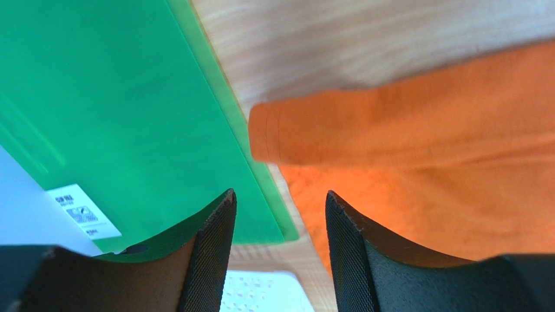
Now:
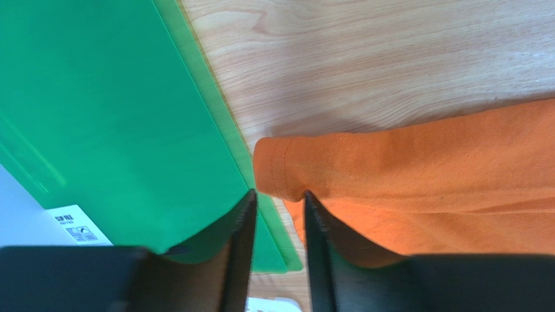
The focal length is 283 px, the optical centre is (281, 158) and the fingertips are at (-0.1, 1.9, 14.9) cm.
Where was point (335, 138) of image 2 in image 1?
[326, 98]
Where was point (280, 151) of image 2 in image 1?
[274, 115]
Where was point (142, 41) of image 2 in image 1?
[139, 9]
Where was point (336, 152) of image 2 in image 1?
[327, 112]
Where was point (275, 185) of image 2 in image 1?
[270, 152]
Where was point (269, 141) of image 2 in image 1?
[262, 107]
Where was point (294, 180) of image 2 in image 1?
[288, 144]
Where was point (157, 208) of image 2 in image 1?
[155, 184]
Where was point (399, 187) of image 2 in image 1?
[388, 140]
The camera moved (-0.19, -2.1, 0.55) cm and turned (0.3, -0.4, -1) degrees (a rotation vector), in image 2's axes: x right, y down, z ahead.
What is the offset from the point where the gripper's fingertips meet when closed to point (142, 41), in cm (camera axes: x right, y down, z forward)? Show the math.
Match in image 1: (139, 9)
Lens distortion: small
Without the rotation = (139, 9) rotated by (-0.3, 0.4, 1) degrees = (144, 9)
Parallax in y = 9 − 41 = -32 px
Pixels from centre = 9 − 158 = -149 px
Depth = (focal length × move down − pixels from centre × move ahead) ÷ parallax = (283 × (-2.1) − (-149) × 0.55) ÷ (-32) = (-594.3 − (-81.95)) ÷ (-32) = -512.35 ÷ (-32) = 16.0 cm
Right of the camera ≈ -8.0 cm
Down from the camera ≈ -6.7 cm
From the fingertips = (right, down, depth) − fingertips = (-8.0, -6.7, 16.0) − (-0.1, 1.9, 14.9) = (-7.9, -8.6, 1.1) cm
Between the fingers? no
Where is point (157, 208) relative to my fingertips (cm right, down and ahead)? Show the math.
Match in image 1: (155, 184)
Lens distortion: small
Without the rotation = (155, 184) rotated by (-0.3, 0.4, 1) degrees = (157, 183)
Parallax in y = 183 − 208 = -25 px
Pixels from centre = 183 − 158 = 25 px
Depth = (focal length × move down − pixels from centre × move ahead) ÷ parallax = (283 × (-2.1) − 25 × 0.55) ÷ (-25) = (-594.3 − 13.75) ÷ (-25) = -608.05 ÷ (-25) = 24.3 cm
Right of the camera ≈ -10.8 cm
Down from the camera ≈ 4.3 cm
From the fingertips = (right, down, depth) − fingertips = (-10.8, 4.3, 24.3) − (-0.1, 1.9, 14.9) = (-10.7, 2.4, 9.4) cm
Between the fingers? no
